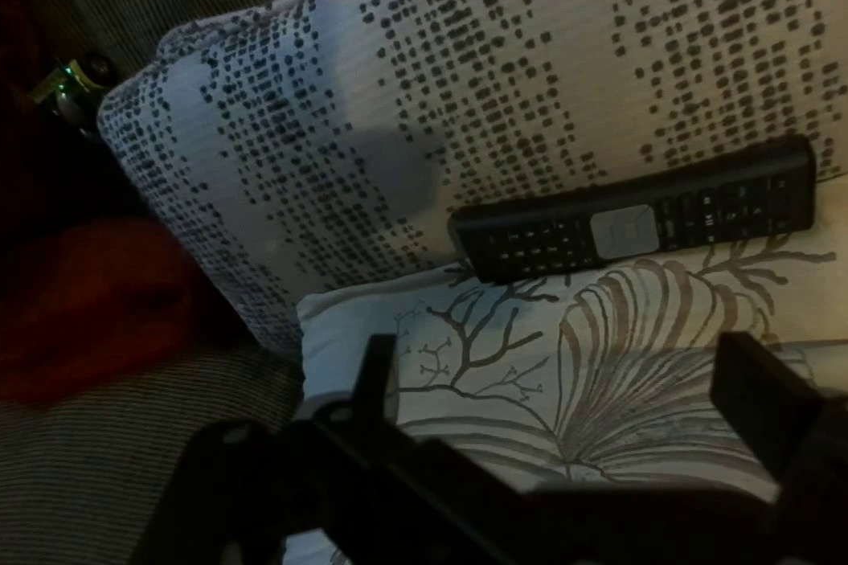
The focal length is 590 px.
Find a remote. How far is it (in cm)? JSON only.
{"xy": [637, 212], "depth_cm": 33.7}
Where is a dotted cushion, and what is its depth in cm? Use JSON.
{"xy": [477, 98], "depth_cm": 32.0}
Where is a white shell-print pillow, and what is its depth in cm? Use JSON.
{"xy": [477, 332], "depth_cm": 36.5}
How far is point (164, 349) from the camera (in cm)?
57.4
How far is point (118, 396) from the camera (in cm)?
57.1
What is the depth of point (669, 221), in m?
0.337
